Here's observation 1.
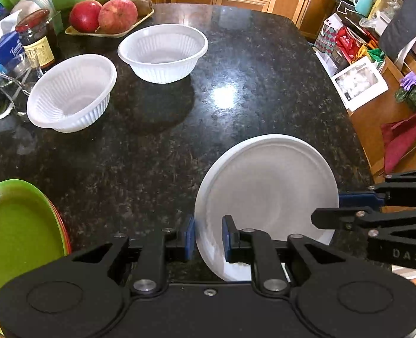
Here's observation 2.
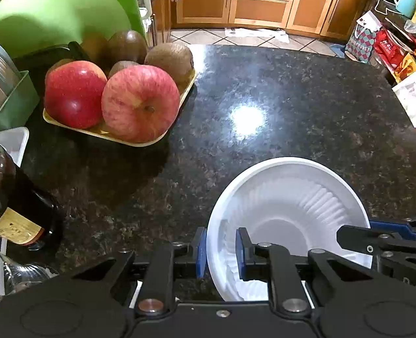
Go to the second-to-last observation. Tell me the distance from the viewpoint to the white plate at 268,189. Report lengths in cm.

18.0 centimeters

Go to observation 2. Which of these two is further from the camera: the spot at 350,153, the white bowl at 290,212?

the spot at 350,153

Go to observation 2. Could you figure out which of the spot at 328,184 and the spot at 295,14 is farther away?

the spot at 295,14

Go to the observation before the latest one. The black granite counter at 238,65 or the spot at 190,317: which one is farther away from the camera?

the black granite counter at 238,65

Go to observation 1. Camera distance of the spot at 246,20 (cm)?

43.9 centimeters

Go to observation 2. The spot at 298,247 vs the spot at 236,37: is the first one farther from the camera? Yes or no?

no

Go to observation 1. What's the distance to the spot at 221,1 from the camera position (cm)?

189.6 centimeters

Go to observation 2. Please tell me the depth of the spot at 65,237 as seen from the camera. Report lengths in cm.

21.2 centimeters

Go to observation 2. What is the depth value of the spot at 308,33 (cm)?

214.0 centimeters

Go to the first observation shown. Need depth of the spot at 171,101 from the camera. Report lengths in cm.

29.0 centimeters

